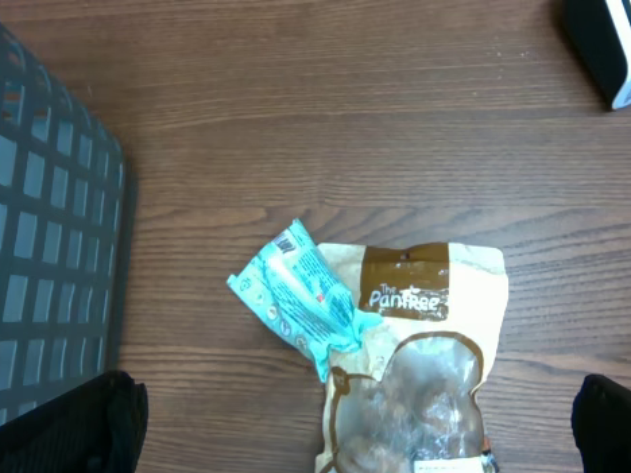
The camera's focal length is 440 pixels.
**Question:** Against the snack pouch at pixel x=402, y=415, is the teal packet positioned right or left in this shot?
**Answer:** Left

**Question:** quick one: in the image, would the teal packet go down or up to get to the snack pouch?
**Answer:** Down

